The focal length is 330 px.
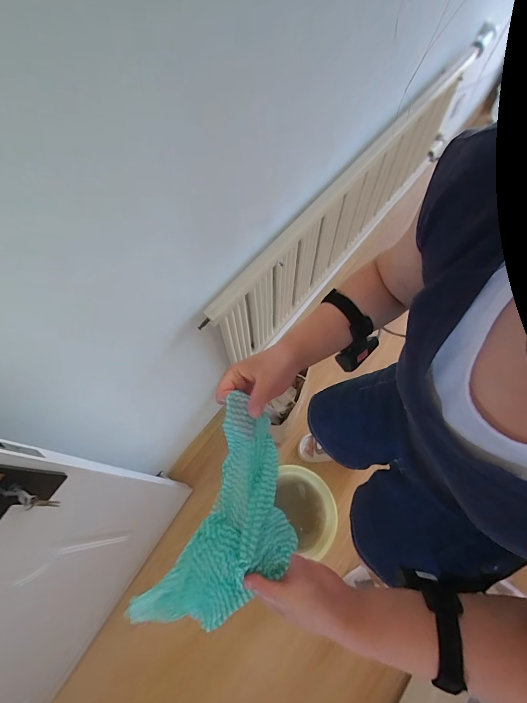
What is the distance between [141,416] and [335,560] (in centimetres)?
88.0

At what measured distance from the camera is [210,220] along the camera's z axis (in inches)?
25.89

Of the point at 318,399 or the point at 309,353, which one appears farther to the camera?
the point at 318,399

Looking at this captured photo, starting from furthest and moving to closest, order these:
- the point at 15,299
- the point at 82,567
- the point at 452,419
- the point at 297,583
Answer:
the point at 82,567 > the point at 15,299 > the point at 297,583 > the point at 452,419

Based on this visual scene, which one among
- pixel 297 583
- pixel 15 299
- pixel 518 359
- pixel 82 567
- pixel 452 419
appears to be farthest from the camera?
pixel 82 567

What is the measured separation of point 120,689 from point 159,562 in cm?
37.3

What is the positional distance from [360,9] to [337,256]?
0.820 meters

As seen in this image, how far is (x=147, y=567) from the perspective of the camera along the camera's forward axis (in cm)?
120.0

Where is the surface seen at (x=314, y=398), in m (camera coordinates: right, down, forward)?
(0.134, 0.123, 0.861)

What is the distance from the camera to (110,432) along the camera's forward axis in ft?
3.330

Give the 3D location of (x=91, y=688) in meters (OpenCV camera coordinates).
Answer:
(-0.569, 1.117, 1.094)

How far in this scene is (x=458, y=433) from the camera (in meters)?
0.282

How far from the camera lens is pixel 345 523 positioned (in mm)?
1278

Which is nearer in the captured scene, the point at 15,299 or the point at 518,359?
the point at 518,359

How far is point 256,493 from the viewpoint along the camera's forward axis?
38.5 centimetres

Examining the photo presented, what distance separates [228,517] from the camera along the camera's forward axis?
38.7 centimetres

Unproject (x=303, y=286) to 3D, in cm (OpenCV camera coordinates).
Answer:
(15.6, -25.2, 128.0)

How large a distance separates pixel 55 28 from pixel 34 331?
21.69 inches

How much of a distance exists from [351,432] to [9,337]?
69.7 centimetres

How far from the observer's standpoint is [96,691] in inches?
42.88

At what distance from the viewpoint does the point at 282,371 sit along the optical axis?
41.6 cm
